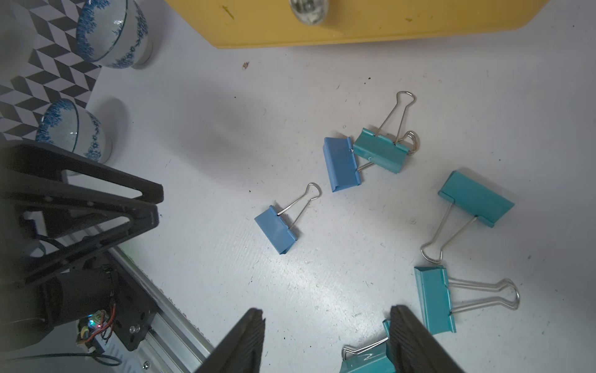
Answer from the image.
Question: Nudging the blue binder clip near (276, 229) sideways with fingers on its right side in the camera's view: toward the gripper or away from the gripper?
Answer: away from the gripper

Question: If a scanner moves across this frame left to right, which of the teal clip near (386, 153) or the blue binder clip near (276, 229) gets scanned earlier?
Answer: the blue binder clip

